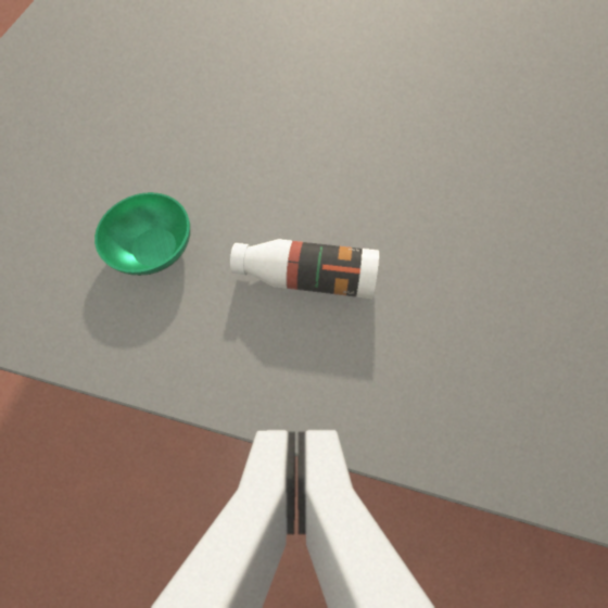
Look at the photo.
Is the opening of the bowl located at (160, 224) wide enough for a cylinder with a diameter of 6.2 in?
No.
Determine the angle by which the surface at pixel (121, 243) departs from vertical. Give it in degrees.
48°.
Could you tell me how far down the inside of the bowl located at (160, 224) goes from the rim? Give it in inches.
1.2 in.
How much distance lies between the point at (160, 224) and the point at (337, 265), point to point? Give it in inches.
8.2 in.
